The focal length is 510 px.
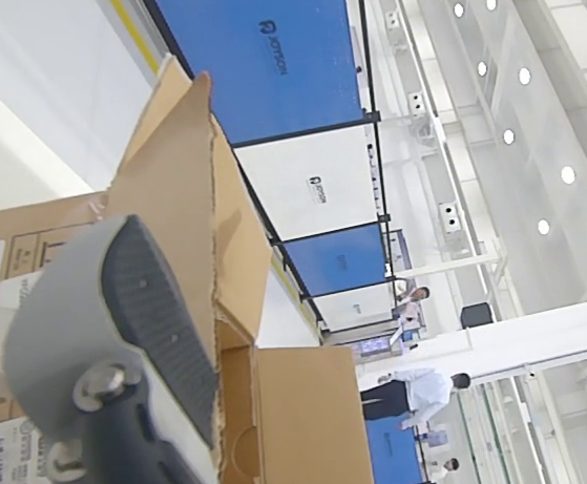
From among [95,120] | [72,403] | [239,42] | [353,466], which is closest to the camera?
[72,403]

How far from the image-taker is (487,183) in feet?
24.05

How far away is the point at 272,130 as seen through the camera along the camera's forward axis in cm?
344.7

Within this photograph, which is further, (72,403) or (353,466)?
(353,466)

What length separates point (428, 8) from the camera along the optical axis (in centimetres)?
770.8

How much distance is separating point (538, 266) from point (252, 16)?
5.97 meters

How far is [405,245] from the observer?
6885mm

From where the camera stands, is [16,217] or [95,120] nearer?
[16,217]

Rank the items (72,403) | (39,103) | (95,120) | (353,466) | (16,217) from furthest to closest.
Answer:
(95,120) → (39,103) → (353,466) → (16,217) → (72,403)

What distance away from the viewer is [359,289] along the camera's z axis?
552.0 centimetres

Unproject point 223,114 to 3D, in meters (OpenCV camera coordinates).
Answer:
(-0.437, -0.809, 3.325)

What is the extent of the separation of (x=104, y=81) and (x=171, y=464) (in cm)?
243.2

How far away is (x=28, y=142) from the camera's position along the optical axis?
21.45 inches

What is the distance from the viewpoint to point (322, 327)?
20.320 feet

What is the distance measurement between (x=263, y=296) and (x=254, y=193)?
347.5 cm

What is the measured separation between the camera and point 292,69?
299.2cm

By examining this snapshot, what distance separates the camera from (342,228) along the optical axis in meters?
4.47

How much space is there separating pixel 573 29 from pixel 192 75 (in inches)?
188.17

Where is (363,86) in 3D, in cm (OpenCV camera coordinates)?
(44.2, -99.0, 315.6)

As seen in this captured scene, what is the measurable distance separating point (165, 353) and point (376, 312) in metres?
6.01

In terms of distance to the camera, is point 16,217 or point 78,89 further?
point 78,89

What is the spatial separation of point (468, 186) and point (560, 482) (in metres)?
4.33

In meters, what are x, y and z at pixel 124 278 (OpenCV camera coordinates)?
(-0.031, 0.007, 0.102)
